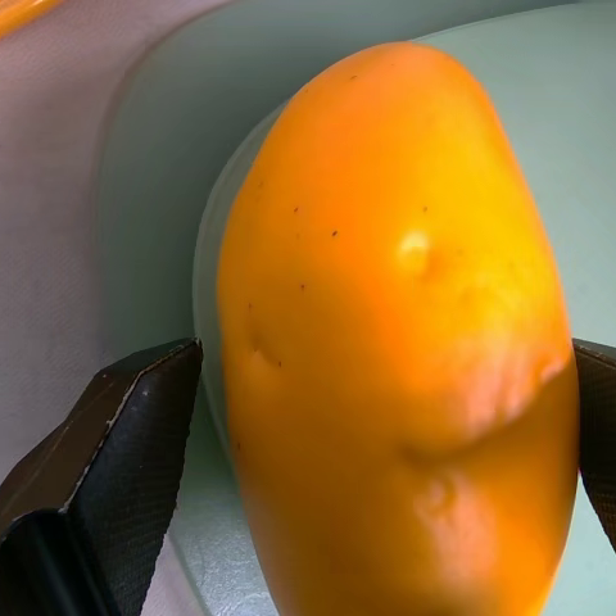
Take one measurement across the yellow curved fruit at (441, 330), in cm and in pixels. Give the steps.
True size: about 5.3 cm
Edge pixels: (221, 345), (567, 323)
Apparent size = sqrt((567 - 221)^2 + (345 - 323)^2) = 347 px
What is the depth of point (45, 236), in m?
0.107
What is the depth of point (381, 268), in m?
0.066
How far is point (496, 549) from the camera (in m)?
0.069
